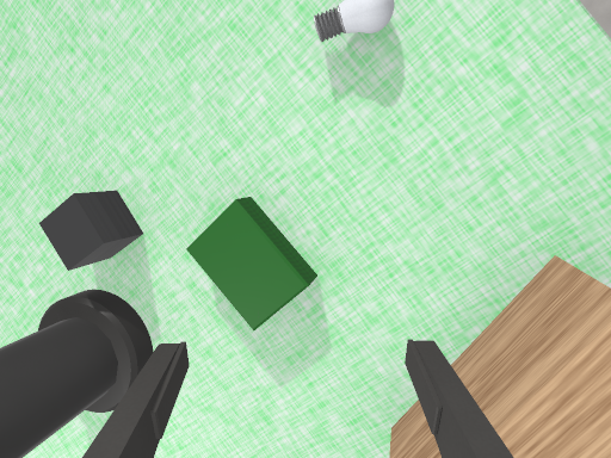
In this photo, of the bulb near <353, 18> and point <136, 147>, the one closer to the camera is the bulb near <353, 18>.
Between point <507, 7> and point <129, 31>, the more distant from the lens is point <129, 31>.
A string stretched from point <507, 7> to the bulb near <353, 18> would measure 3.0 inches.
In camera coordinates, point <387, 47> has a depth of 7.9 inches.
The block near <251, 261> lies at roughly 8.5 inches from the camera.
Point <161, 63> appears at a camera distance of 9.4 inches.
